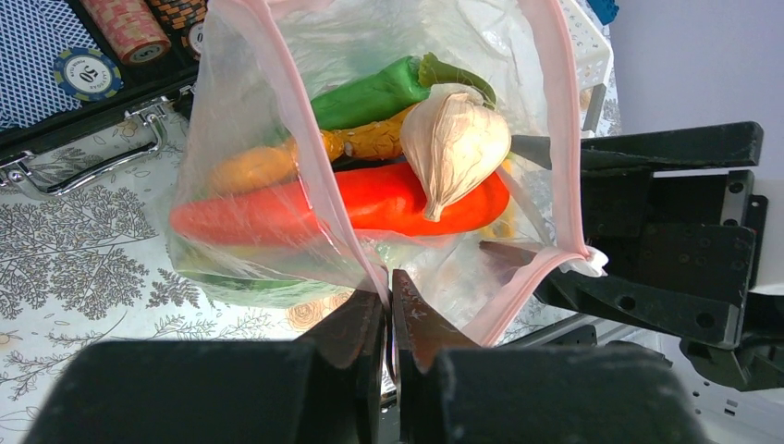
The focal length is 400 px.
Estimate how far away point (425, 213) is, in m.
0.179
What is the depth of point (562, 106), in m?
0.168
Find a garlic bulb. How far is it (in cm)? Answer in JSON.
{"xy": [456, 138], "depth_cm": 16.1}
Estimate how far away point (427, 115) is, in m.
0.168
